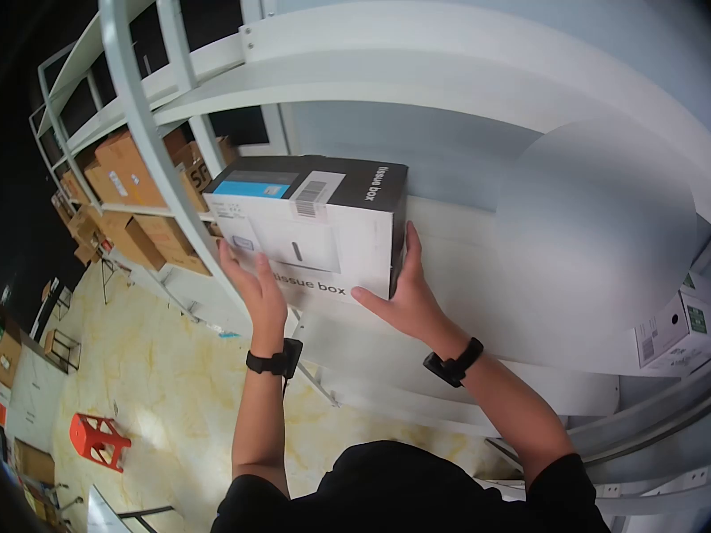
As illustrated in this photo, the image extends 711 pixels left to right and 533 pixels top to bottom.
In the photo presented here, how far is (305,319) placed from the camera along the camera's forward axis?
0.856 meters

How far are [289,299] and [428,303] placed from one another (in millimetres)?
263

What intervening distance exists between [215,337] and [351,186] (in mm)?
1940

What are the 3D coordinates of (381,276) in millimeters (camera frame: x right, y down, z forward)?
(37, 15, 389)

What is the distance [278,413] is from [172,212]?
0.351 meters

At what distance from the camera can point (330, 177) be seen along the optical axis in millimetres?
338

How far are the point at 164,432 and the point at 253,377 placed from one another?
171.0 centimetres

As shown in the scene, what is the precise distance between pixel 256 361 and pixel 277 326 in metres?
0.068

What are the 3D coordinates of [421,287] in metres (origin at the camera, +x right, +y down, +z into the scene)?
(0.090, 0.028, 0.365)

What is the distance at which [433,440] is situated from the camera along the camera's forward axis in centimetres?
117.3

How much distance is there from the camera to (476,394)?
322 millimetres

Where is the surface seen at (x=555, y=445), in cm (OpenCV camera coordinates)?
(27.0, 24.7, 23.6)

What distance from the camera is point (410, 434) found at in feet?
3.889

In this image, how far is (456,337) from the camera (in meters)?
0.342

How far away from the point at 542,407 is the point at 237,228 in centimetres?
53.2

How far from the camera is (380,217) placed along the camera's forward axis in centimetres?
30.2

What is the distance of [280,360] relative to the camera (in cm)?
40.2

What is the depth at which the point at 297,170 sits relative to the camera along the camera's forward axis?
360 mm
